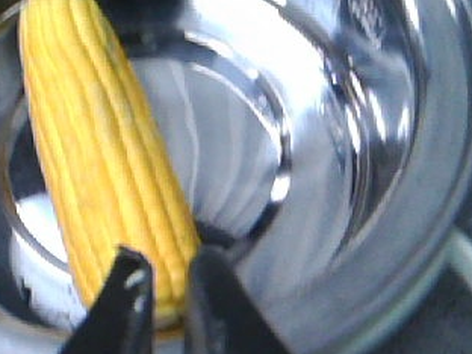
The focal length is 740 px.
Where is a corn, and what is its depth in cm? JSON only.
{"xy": [108, 171], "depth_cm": 24.1}
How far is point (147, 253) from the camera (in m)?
0.23
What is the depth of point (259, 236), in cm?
31.7
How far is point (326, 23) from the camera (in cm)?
31.1
